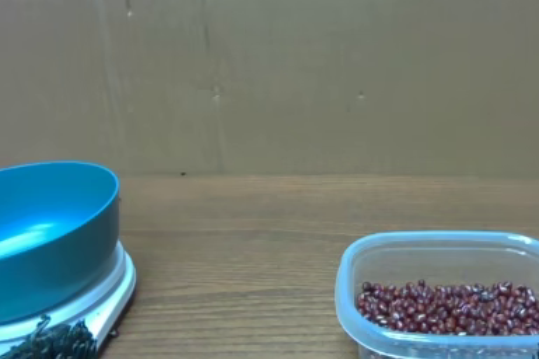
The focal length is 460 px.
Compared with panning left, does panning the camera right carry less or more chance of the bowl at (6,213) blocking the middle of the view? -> less
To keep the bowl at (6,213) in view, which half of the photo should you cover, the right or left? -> right
